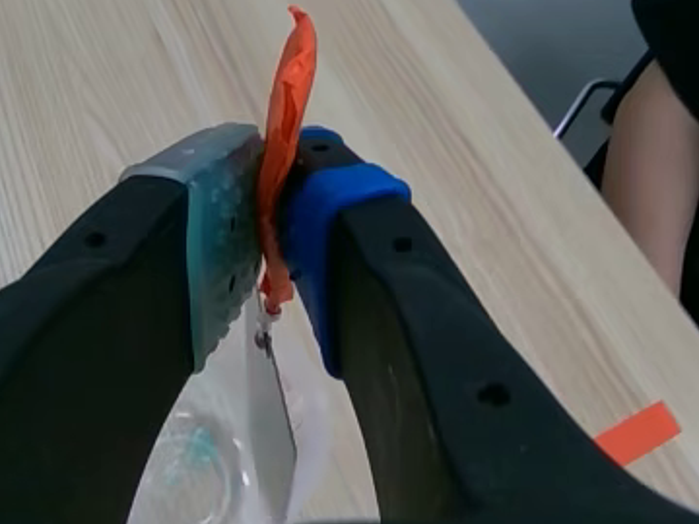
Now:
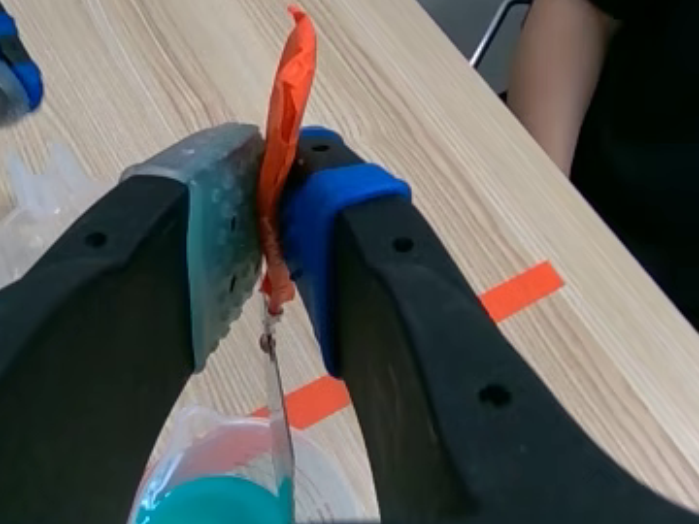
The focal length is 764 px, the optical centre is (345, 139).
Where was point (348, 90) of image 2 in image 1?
[448, 181]
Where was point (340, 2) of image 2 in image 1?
[440, 81]
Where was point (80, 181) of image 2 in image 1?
hidden
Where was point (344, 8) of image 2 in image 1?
[444, 88]
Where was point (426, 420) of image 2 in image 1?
on the gripper
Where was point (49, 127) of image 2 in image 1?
hidden
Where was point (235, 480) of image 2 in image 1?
out of view
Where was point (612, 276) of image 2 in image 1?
out of view
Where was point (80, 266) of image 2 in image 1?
on the gripper
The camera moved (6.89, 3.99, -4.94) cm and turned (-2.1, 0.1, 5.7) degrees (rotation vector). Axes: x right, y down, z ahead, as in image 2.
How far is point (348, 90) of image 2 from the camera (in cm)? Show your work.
Same point in image 1: (448, 181)
Lens distortion: small
Corrected for the turn = (448, 181) rotated by (2.1, -0.1, -5.7) degrees = (449, 143)
Parallax in x = 449 - 348 = 101 px
Pixels from centre = 449 - 345 = 104 px
Depth = (focal length × move right - pixels from centre × move ahead) / parallax = (764 × 6.89 - 104 × (-4.94)) / 101 = (5263.96 - (-513.76)) / 101 = 5777.72 / 101 = 57.2 cm
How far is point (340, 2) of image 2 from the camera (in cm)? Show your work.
Same point in image 1: (440, 81)
Lens distortion: small
Corrected for the turn = (440, 81) rotated by (2.1, -0.1, -5.7) degrees = (431, 44)
Parallax in x = 431 - 340 = 91 px
Pixels from centre = 431 - 345 = 86 px
Depth = (focal length × move right - pixels from centre × move ahead) / parallax = (764 × 6.89 - 86 × (-4.94)) / 91 = (5263.96 - (-424.84)) / 91 = 5688.8 / 91 = 62.5 cm
